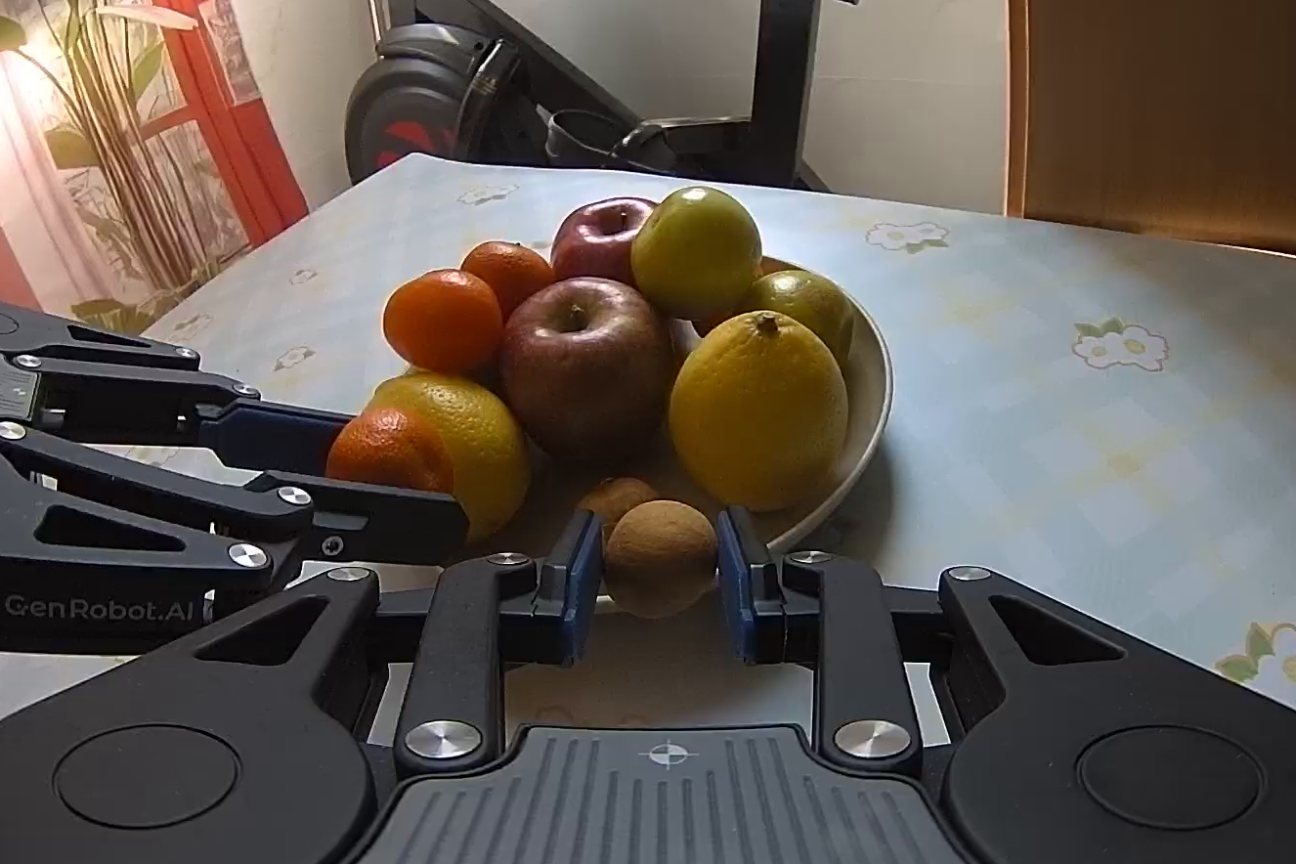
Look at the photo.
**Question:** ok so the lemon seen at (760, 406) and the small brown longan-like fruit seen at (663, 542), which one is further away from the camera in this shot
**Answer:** the lemon

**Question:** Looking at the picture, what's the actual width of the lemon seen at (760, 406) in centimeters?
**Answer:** approximately 5.5 cm

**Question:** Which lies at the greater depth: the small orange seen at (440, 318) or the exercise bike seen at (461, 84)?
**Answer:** the exercise bike

